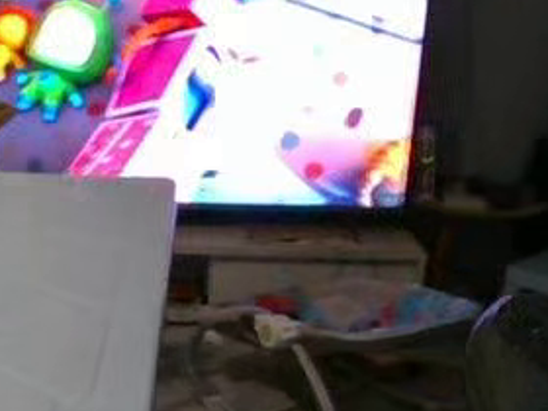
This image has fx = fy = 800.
From the lens, the point at (10,402) is about 42.3 centimeters away.
A string stretched from the point at (511,357) to the point at (136,273) would measure 56.9 centimeters.
The range from the camera to the point at (511,357) is 9.5 centimeters.
From the viewpoint of this photo, the point at (0,188) is 89.4 centimeters away.
The distance between the lens and the point at (136,273) is 64.6 centimeters.
